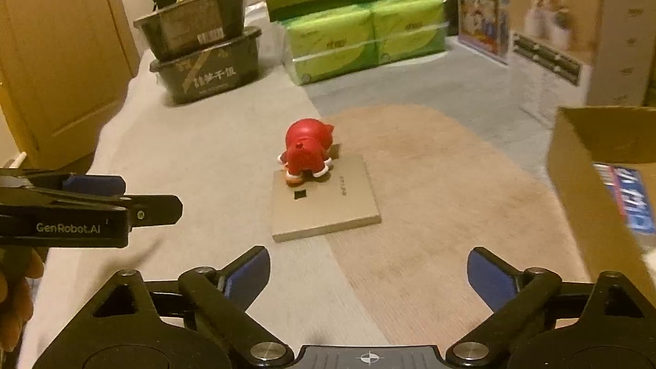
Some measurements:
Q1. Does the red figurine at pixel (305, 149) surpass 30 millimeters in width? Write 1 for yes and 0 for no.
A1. 1

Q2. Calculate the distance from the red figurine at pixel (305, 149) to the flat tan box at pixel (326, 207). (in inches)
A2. Straight line: 2.1 inches.

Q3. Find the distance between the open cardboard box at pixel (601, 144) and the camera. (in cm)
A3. Roughly 27.2 centimeters.

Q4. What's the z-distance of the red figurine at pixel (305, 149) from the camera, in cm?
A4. About 29.5 centimeters.

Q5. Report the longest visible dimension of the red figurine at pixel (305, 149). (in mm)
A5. I'd put the red figurine at pixel (305, 149) at 63 millimeters.

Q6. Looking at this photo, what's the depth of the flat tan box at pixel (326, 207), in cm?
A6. That's 28.2 centimeters.

